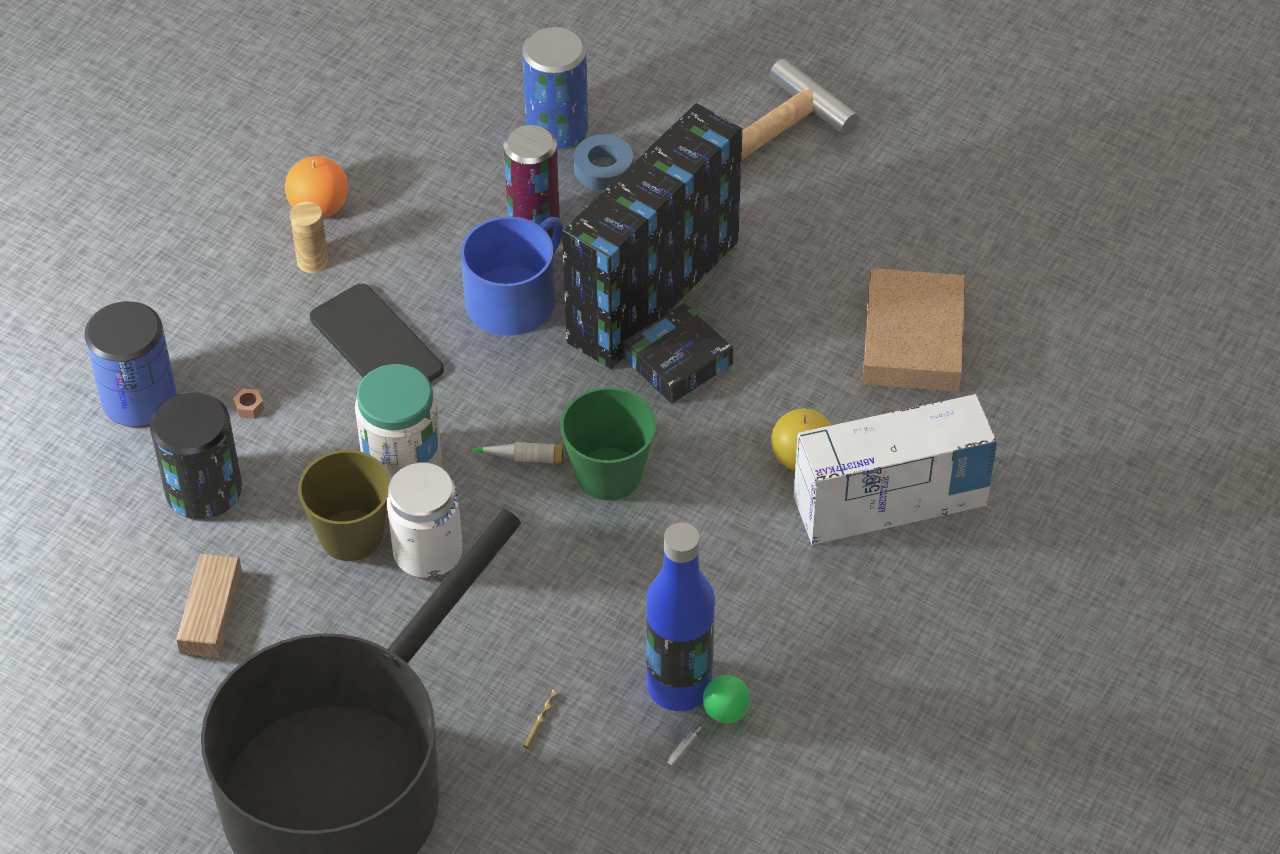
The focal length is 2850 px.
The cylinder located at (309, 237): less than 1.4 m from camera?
No
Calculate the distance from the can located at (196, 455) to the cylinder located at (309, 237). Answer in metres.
~0.32 m
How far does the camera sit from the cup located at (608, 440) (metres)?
~2.75 m
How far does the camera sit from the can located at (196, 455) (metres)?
~2.63 m
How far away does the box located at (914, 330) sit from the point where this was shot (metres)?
~2.81 m
